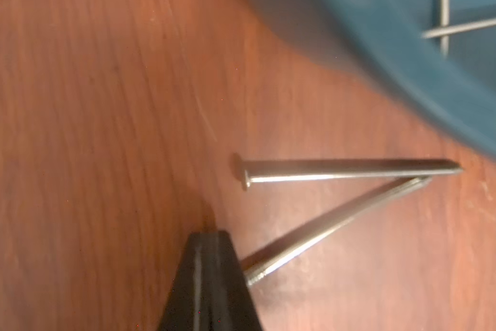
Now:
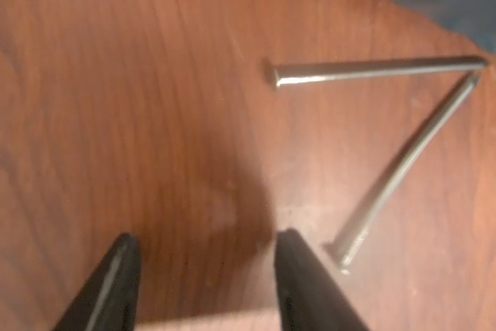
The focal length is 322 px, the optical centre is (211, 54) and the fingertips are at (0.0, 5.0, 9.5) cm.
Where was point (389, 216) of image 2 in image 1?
[365, 292]
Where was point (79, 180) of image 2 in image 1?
[44, 268]
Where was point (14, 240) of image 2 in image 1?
out of view
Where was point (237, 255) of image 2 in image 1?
out of view
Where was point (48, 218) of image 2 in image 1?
[10, 310]
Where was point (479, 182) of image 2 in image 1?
[456, 255]
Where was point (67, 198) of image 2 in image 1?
[31, 287]
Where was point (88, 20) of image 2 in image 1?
[54, 102]
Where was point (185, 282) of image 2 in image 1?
out of view
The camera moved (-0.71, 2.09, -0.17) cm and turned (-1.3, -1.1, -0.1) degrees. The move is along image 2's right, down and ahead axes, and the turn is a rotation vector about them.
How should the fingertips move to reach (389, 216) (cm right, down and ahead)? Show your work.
Same point in image 1: (365, 292)
Lens distortion: small
Corrected for the turn = (365, 292) rotated by (1.3, 1.1, 0.1) degrees = (370, 283)
Parallax in y = 283 - 216 = 67 px
Pixels from centre = 283 - 54 = 229 px
Depth = (focal length * move down - pixels from centre * move ahead) / parallax = (322 * 2.09 - 229 * (-0.17)) / 67 = (672.98 - (-38.93)) / 67 = 711.91 / 67 = 10.6 cm
Right of the camera: about 5.9 cm
Down from the camera: about 5.0 cm
Offset = (right, down, depth) - fingertips = (5.9, 5.0, 10.6) - (0.0, 5.0, 9.5) = (5.9, 0.0, 1.1) cm
Between the fingers? no
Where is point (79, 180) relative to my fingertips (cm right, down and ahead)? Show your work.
Same point in image 1: (44, 268)
Lens distortion: small
Corrected for the turn = (44, 268) rotated by (1.3, 1.1, 0.1) degrees = (54, 255)
Parallax in y = 255 - 180 = 75 px
Pixels from centre = 255 - 54 = 201 px
Depth = (focal length * move down - pixels from centre * move ahead) / parallax = (322 * 2.09 - 201 * (-0.17)) / 75 = (672.98 - (-34.17)) / 75 = 707.15 / 75 = 9.4 cm
Right of the camera: about -3.9 cm
Down from the camera: about 3.5 cm
Offset = (right, down, depth) - fingertips = (-3.9, 3.5, 9.4) - (0.0, 5.0, 9.5) = (-3.9, -1.5, -0.1) cm
Between the fingers? maybe
